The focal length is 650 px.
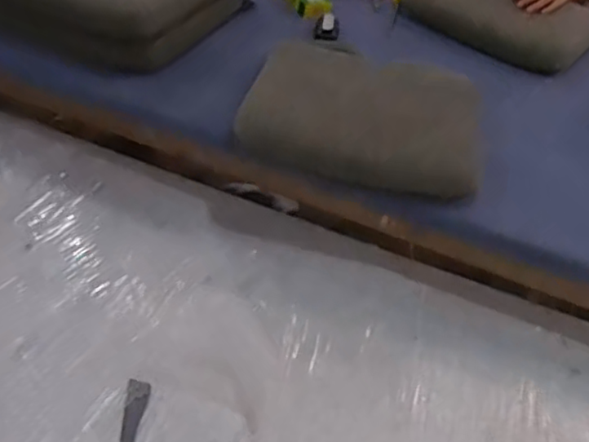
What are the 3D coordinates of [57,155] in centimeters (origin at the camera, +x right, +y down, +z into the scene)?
(-46.5, -12.5, 130.5)

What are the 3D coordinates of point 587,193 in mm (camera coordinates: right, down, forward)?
(552, -49, 1219)

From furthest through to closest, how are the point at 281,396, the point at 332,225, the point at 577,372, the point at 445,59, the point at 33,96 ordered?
the point at 445,59 → the point at 33,96 → the point at 332,225 → the point at 577,372 → the point at 281,396

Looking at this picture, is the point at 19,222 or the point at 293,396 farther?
the point at 19,222

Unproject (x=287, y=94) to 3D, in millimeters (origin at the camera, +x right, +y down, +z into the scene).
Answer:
(-13, -241, 1288)

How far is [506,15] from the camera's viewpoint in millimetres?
1665

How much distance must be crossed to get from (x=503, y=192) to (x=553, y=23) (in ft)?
2.146

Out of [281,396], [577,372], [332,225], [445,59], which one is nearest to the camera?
[281,396]

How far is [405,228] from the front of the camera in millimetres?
1219

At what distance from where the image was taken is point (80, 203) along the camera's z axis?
3.996 ft

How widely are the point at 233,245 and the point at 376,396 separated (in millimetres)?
388

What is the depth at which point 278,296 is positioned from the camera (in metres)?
1.080

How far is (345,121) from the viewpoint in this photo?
126.2cm

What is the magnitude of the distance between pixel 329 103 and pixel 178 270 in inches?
17.20

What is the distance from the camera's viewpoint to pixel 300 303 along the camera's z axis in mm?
1079

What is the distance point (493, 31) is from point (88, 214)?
1.041m

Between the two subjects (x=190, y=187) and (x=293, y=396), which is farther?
(x=190, y=187)

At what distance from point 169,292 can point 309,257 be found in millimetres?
268

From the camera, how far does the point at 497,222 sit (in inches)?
45.60

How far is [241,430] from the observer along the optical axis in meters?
0.894

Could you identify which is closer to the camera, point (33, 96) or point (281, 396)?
point (281, 396)

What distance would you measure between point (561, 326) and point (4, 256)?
3.219 feet

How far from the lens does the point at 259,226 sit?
124.0 centimetres
